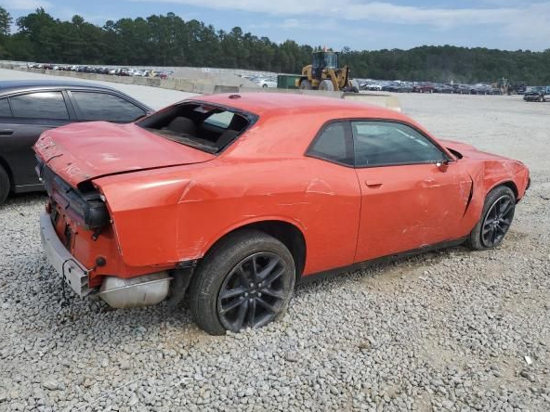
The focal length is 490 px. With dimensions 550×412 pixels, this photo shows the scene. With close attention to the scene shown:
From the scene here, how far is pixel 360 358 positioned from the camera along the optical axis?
3154mm

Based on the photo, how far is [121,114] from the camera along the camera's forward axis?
653 centimetres

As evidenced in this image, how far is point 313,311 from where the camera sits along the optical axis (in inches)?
146

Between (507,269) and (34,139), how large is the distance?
531cm

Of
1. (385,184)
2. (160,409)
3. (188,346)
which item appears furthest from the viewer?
(385,184)

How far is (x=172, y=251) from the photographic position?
2783mm

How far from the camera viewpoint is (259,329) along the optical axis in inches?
132

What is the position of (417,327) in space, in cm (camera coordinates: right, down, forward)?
(105, 90, 359)

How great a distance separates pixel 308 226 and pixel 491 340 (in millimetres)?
1546

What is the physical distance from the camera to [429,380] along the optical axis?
9.76ft

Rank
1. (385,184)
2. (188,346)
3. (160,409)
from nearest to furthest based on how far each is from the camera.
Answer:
(160,409) < (188,346) < (385,184)

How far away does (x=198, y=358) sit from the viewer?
3.04m

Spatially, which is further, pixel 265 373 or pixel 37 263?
pixel 37 263

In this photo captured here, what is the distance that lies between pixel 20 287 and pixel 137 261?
1.72m

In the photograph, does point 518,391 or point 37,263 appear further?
point 37,263

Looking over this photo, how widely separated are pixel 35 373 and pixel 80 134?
1.71 metres

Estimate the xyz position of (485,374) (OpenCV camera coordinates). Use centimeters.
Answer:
(133, 107, 307)

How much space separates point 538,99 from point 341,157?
50.0 meters

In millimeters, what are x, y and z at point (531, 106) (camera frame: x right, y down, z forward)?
(19779, -7690, 37288)

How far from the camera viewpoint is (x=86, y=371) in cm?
290

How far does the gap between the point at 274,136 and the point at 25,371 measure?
6.91 ft

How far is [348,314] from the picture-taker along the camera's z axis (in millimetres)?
3702

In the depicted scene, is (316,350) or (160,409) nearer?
(160,409)
